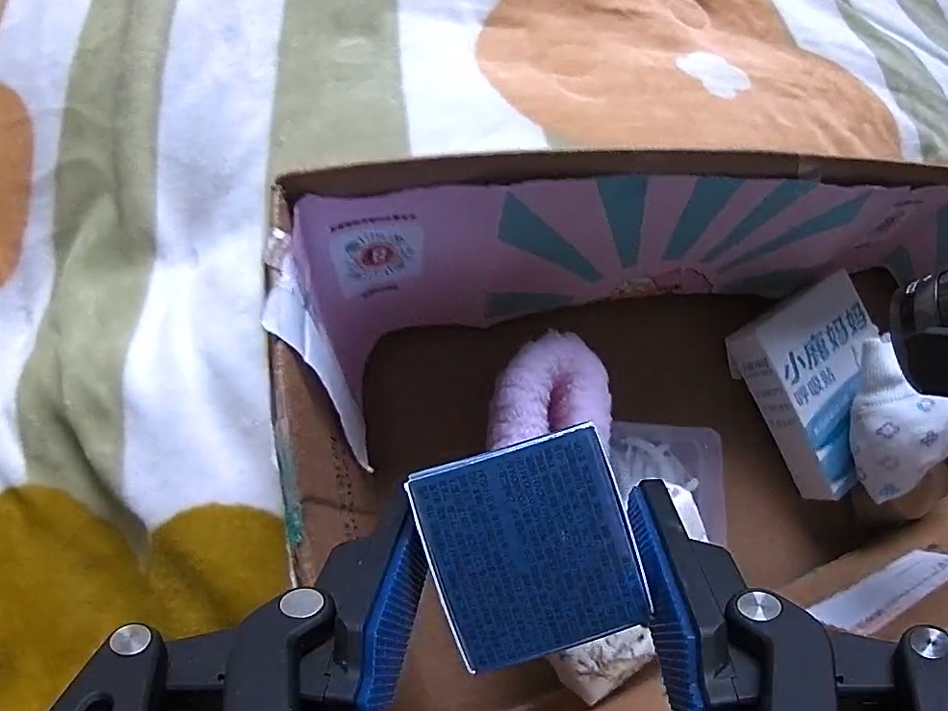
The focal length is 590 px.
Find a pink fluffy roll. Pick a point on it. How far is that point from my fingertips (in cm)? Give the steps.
Where the fingertips would meet: at (532, 506), depth ≈ 13.1 cm
Pink fluffy roll: at (555, 383), depth ≈ 20.9 cm
Forward = object depth - fingertip depth = 20.9 - 13.1 = 7.8 cm
Right of the fingertips ≈ 0.8 cm
Down from the fingertips ≈ -2.4 cm
Total distance = √(forward² + right² + down²) = √(7.8² + 0.8² + (-2.4)²) = 8.2 cm
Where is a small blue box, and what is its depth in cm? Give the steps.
Position in the image: (528, 539)
Opposite edges: (434, 578), (626, 518)
Apparent size = √((626 - 434)² + (578 - 518)²) = 201 px
Actual size ≈ 3.5 cm
Distance = focal length × actual size / apparent size = 590 × 3.5 / 201 = 10.3 cm
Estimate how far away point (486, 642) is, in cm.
9.3
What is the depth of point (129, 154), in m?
0.249
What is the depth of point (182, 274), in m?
0.243
